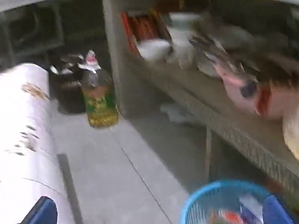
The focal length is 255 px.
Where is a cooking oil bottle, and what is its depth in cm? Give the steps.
Pixel: (99, 98)
Edges: (81, 92), (112, 85)
Span in pixels = sqrt((112 - 81)^2 + (92 - 85)^2) = 32 px
Actual span ≈ 15.6 cm
Distance from the camera = focal length * actual span / span in pixels = 255 * 15.6 / 32 = 124.3 cm
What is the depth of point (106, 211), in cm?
83.7
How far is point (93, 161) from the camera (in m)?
1.066
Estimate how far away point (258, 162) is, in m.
0.512
